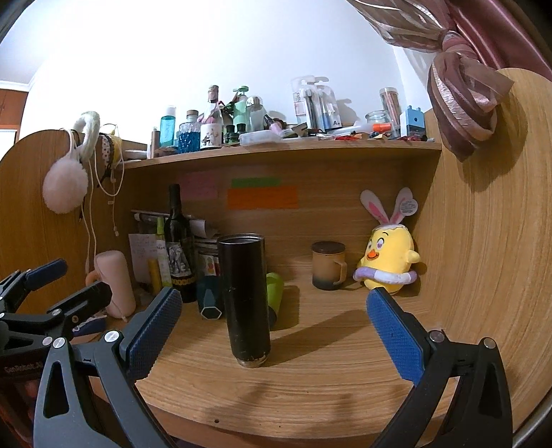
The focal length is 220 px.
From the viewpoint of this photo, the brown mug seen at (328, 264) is 21.4 in away.
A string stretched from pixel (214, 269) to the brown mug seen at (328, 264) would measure 11.7 in.
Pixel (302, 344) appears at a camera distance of 13.9 in.
